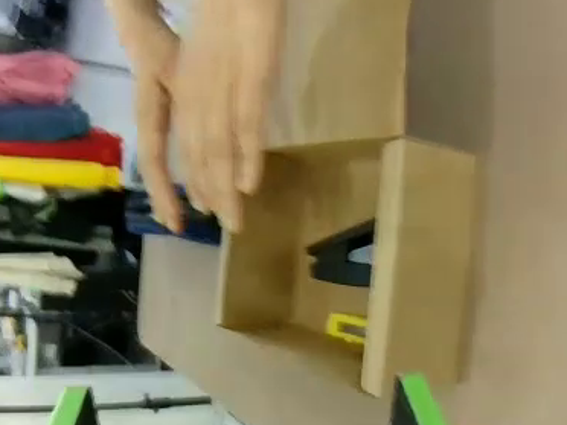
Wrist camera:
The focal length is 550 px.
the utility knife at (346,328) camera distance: 51.9 cm.
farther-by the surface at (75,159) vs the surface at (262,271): 123.3 cm.
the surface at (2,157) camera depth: 167.9 cm.
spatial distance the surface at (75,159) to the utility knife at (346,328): 153.8 cm.
